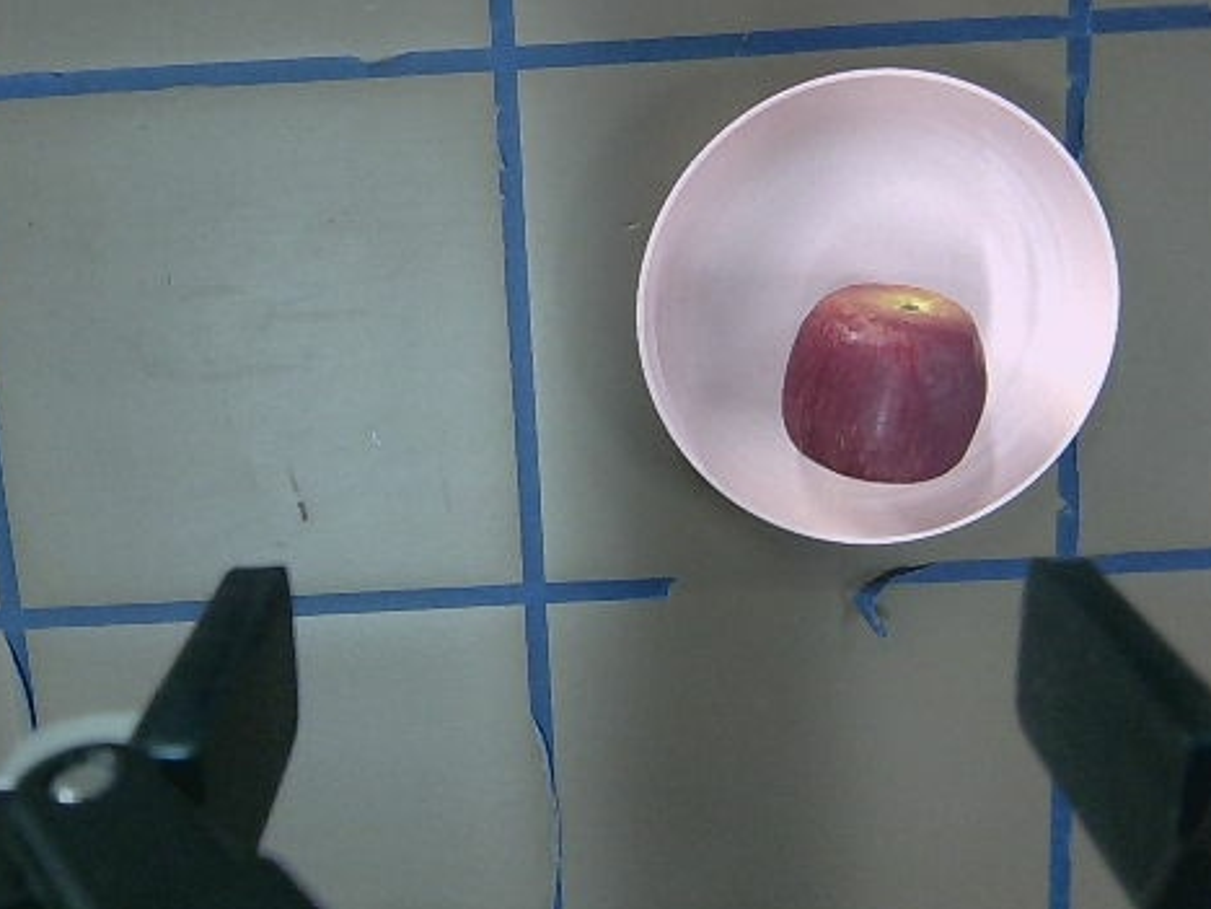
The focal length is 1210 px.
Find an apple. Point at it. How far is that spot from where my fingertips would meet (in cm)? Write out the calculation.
Where the fingertips would meet: pixel (654, 595), depth ≈ 15.9 cm
Apple: pixel (888, 376), depth ≈ 44.7 cm
Ahead = object depth - fingertip depth = 44.7 - 15.9 = 28.8 cm
Right of the fingertips ≈ 10.7 cm
Down from the fingertips ≈ -1.1 cm
Straight-line distance = sqrt(ahead^2 + right^2 + down^2) = sqrt(28.8^2 + 10.7^2 + (-1.1)^2) = 30.7 cm
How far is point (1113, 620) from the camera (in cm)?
12.6
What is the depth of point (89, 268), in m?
0.521
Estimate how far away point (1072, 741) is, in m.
0.130
